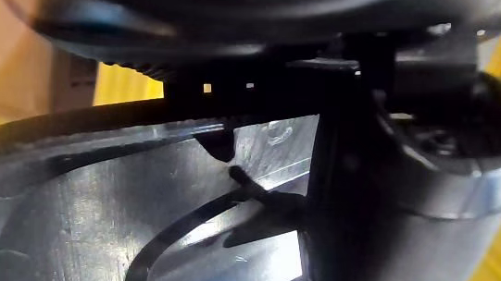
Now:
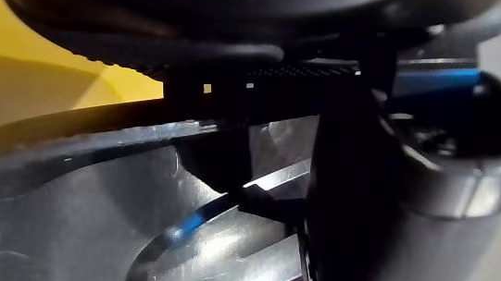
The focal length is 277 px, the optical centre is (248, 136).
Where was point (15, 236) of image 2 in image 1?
on the gripper
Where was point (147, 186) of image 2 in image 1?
on the gripper
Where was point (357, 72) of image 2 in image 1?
on the gripper
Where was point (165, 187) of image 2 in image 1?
on the gripper
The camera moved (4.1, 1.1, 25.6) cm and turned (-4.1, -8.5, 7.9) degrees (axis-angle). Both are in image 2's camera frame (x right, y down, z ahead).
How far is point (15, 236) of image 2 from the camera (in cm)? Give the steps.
Match in image 1: it moves with the camera, so can't triangulate
Depth: about 6.9 cm
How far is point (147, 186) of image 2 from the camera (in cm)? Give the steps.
Match in image 1: it moves with the camera, so can't triangulate
Depth: about 8.6 cm
